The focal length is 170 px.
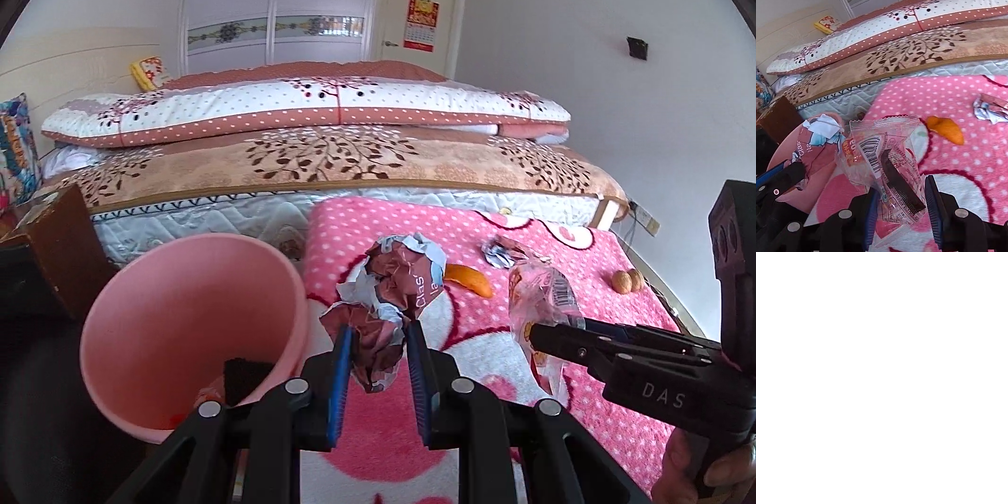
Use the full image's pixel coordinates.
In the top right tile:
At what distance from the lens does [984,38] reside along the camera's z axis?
0.421 meters

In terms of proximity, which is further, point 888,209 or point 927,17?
point 927,17

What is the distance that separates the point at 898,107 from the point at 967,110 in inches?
4.98

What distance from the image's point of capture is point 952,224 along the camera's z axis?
66 mm

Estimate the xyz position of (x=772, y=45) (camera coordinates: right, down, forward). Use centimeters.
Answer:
(-93.9, -68.0, 114.7)

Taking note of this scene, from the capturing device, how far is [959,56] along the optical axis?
16.99 inches

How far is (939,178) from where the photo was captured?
193mm

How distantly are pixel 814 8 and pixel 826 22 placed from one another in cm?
33.5

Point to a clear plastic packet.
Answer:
(883,158)

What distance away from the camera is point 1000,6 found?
44.1 cm

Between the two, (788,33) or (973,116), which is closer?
(973,116)

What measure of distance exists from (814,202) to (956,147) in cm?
24.2

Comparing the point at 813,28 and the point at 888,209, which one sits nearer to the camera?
the point at 888,209

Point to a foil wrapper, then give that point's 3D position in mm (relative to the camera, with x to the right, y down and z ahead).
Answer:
[996,111], at (154, -22, 202)

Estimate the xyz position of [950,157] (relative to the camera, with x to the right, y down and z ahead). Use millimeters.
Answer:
(87, 40, 207)

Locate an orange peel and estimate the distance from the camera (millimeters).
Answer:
(946, 128), 234 millimeters

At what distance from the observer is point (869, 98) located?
2.082 ft

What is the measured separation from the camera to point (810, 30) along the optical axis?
1540 mm

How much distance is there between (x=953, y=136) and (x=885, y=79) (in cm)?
38.7

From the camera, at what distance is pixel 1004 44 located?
0.372 m
